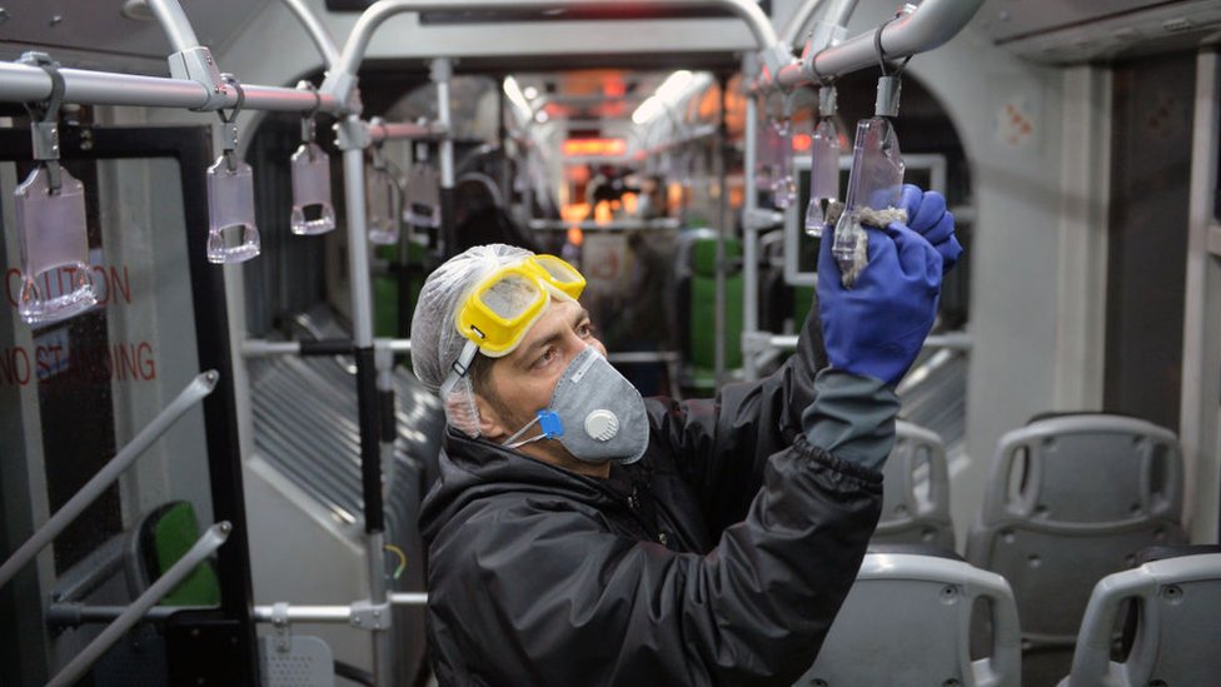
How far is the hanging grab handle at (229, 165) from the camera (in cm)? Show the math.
Edges: (230, 74), (229, 265)
True size ≈ 39.2 cm
Size in the image = sqrt((230 - 229)^2 + (265 - 74)^2) = 191 px
Focal length ≈ 1110 px
Depth = focal length * true size / size in the image = 1110 * 39.2 / 191 = 227.8 cm
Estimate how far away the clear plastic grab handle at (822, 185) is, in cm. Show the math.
Edges: (829, 117), (817, 238)
True size ≈ 26.0 cm
Size in the image = sqrt((829 - 817)^2 + (238 - 117)^2) = 122 px
Depth = focal length * true size / size in the image = 1110 * 26.0 / 122 = 236.6 cm
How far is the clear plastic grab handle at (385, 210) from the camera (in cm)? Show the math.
Edges: (382, 168), (382, 246)
True size ≈ 26.1 cm
Size in the image = 246 - 168 = 78 px
Depth = focal length * true size / size in the image = 1110 * 26.1 / 78 = 371.4 cm
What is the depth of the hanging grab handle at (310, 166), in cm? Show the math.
Edges: (313, 114), (312, 236)
True size ≈ 30.7 cm
Size in the image = sqrt((313 - 312)^2 + (236 - 114)^2) = 122 px
Depth = focal length * true size / size in the image = 1110 * 30.7 / 122 = 279.3 cm
